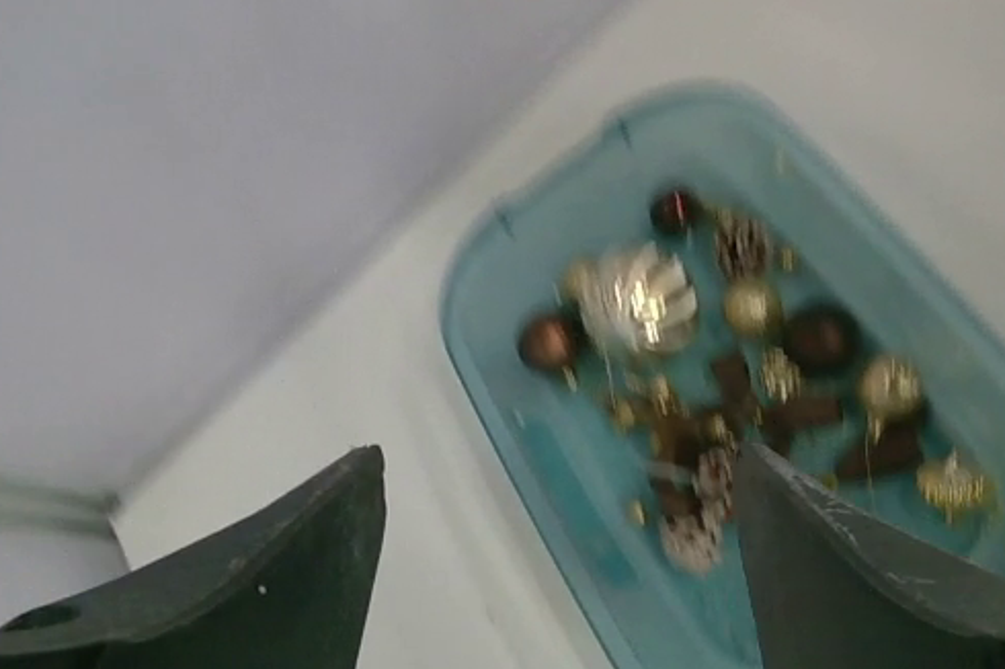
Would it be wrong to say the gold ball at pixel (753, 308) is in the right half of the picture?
No.
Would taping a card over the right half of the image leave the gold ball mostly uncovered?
No.
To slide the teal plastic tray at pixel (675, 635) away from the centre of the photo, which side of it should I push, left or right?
Left.
